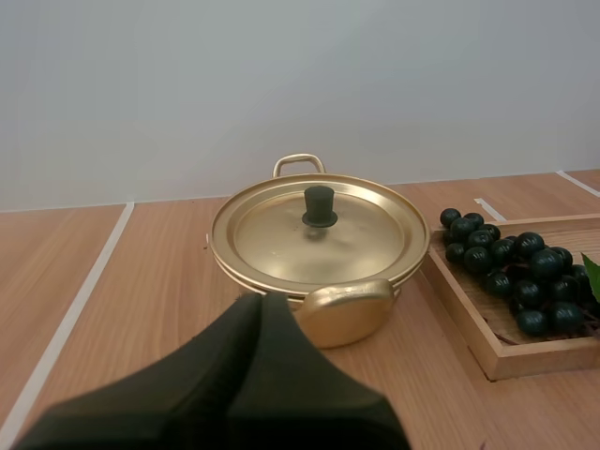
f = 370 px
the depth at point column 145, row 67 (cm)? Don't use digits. forty centimetres
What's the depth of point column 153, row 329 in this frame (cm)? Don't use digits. twenty-nine centimetres
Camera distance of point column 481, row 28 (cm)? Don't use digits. forty-two centimetres
